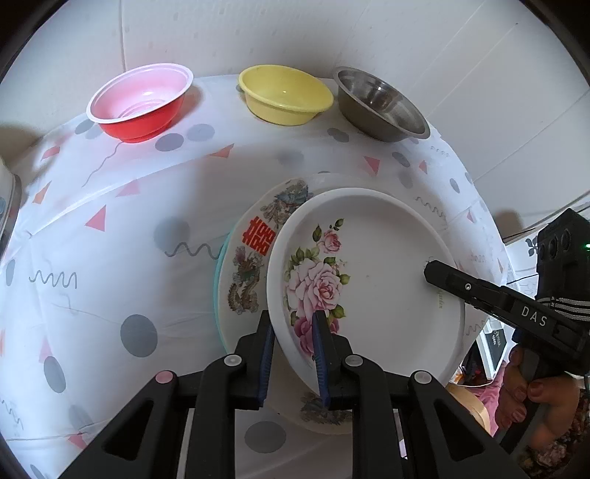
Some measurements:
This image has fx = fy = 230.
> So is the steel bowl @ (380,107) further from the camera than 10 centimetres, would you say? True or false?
true
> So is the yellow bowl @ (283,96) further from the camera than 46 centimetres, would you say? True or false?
false
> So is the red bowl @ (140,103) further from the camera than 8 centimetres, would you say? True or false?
true
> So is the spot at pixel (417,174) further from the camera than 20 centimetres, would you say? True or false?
true
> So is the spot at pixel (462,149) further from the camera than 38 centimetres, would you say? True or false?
true
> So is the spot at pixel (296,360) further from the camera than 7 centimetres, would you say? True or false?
true
